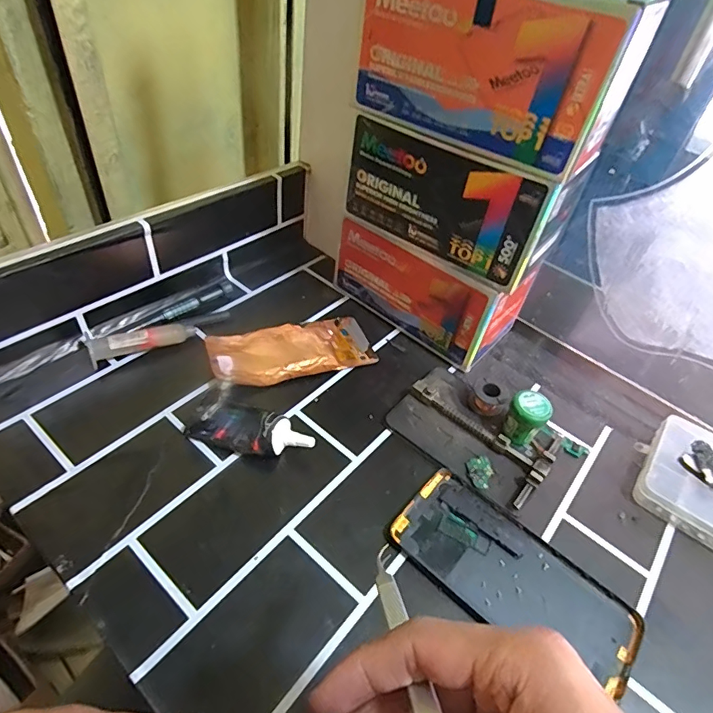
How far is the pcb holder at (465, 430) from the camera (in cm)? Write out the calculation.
Endpoints: (408, 392), (547, 477)
Physical size ≈ 13.7 cm
Apparent size = √((547 - 408)² + (477 - 392)²) = 163 px
Focal length ≈ 470 px
Depth = focal length · physical size / apparent size = 470 · 13.7 / 163 = 39.5 cm
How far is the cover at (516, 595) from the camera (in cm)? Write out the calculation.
Endpoints: (405, 505), (631, 671)
Physical size ≈ 19.1 cm
Apparent size = √((631 - 405)² + (671 - 505)²) = 280 px
Depth = focal length · physical size / apparent size = 470 · 19.1 / 280 = 32.1 cm
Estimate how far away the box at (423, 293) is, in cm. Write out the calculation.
Endpoints: (335, 273), (513, 325)
Physical size ≈ 18.8 cm
Apparent size = √((513 - 335)² + (325 - 273)²) = 185 px
Depth = focal length · physical size / apparent size = 470 · 18.8 / 185 = 47.8 cm
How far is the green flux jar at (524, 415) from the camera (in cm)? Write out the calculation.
Endpoints: (543, 395), (506, 437)
Physical size ≈ 4.7 cm
Apparent size = √((543 - 506)² + (437 - 395)²) = 56 px
Depth = focal length · physical size / apparent size = 470 · 4.7 / 56 = 39.4 cm
